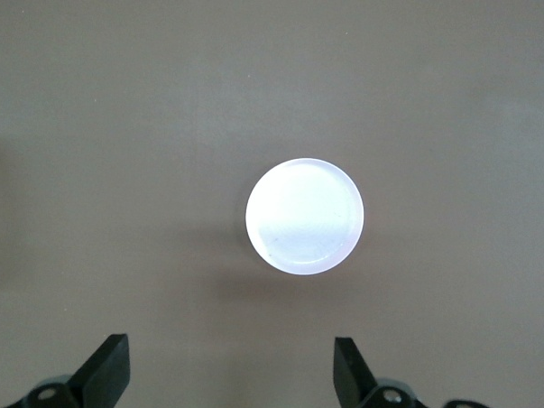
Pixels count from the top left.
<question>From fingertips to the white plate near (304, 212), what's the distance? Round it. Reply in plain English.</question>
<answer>roughly 16 in</answer>
